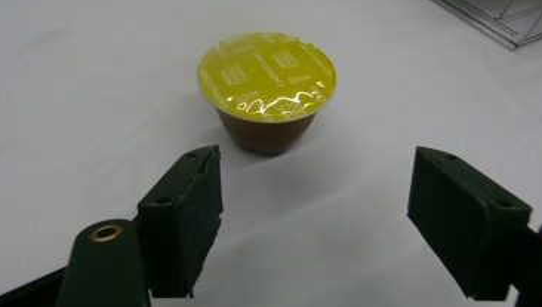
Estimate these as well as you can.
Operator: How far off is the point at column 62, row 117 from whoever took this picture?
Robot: ~16.3 centimetres
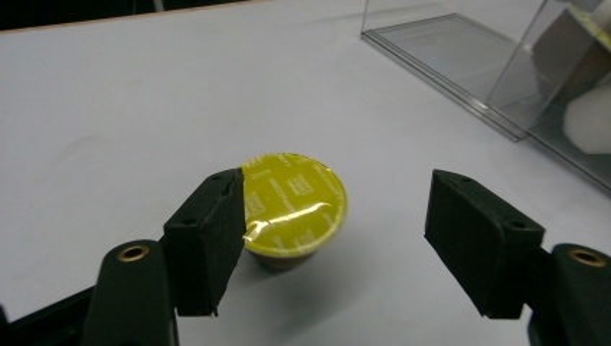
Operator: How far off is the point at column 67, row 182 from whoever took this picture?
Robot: ~17.3 centimetres
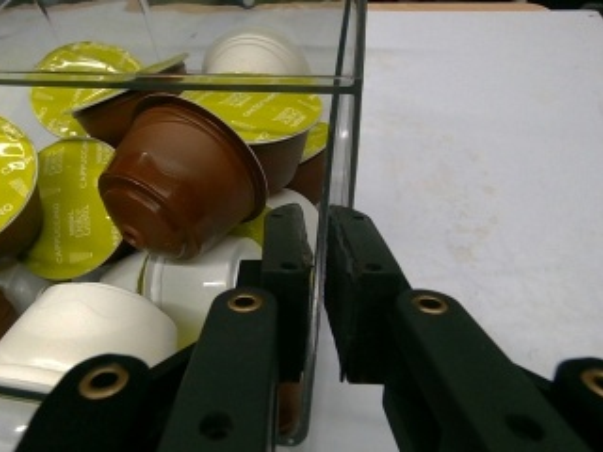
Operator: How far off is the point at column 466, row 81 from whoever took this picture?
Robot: ~30.3 centimetres
